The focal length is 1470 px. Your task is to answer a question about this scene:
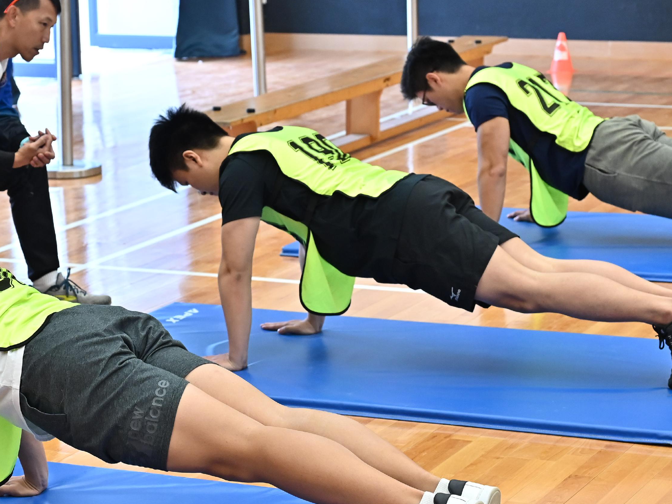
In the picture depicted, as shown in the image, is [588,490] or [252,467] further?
[588,490]

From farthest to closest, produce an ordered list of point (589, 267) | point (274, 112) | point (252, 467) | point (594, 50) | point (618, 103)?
point (594, 50) → point (618, 103) → point (274, 112) → point (589, 267) → point (252, 467)

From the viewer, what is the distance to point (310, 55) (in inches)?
421

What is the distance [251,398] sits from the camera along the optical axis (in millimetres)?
2542

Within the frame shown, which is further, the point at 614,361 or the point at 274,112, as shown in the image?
the point at 274,112

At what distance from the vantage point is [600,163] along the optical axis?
15.8 ft

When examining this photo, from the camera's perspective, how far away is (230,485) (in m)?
3.08

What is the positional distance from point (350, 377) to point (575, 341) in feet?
2.23

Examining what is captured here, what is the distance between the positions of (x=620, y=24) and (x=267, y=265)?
5.62 metres

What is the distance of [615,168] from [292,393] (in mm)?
1664

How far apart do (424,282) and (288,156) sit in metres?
0.48

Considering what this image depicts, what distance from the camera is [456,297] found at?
12.1 ft

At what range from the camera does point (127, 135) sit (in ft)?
25.3

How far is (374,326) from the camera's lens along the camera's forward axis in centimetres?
428

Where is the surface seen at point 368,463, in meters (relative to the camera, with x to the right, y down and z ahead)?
(0.05, 0.36, 2.49)

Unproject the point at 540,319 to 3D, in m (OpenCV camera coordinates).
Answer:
(0.62, 0.20, 4.43)

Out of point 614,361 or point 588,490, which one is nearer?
point 588,490

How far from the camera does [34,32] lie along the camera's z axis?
4.44 meters

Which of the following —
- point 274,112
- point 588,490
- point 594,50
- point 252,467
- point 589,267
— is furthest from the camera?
point 594,50

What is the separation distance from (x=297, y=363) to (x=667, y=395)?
3.17 feet

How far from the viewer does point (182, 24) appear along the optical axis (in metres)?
10.6

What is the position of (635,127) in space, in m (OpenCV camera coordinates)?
(0.98, -0.41, 4.87)

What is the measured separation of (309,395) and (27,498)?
0.84 metres
